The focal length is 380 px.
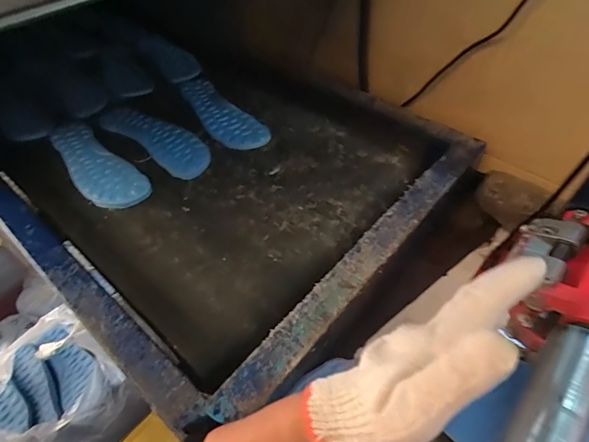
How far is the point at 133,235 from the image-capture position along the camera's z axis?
0.50m

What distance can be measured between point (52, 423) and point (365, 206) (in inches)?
23.64

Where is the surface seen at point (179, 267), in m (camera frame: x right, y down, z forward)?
(-0.145, 0.059, 0.479)

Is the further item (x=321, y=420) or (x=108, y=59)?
(x=108, y=59)

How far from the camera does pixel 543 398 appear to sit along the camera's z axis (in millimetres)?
235

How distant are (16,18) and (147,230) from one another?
292 millimetres

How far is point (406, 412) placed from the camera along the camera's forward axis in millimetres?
199

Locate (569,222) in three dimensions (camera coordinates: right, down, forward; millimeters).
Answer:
(250, 2, 346)

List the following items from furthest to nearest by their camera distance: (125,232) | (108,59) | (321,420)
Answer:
(108,59), (125,232), (321,420)

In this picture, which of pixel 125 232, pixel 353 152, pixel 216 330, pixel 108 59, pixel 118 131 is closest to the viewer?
pixel 216 330

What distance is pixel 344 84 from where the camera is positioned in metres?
0.72

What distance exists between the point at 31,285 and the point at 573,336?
1.21 m

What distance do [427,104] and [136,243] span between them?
0.52 meters

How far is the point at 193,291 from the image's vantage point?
45.9cm

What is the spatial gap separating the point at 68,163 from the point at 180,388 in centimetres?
43.3

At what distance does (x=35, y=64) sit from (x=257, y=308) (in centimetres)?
54.7

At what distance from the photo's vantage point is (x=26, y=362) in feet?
2.34

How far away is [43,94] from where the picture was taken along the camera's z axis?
675 millimetres

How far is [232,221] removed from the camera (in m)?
0.54

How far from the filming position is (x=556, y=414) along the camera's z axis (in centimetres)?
22.8

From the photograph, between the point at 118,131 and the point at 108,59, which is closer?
the point at 118,131

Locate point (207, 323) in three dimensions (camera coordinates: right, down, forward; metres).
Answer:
(-0.099, 0.116, 0.431)
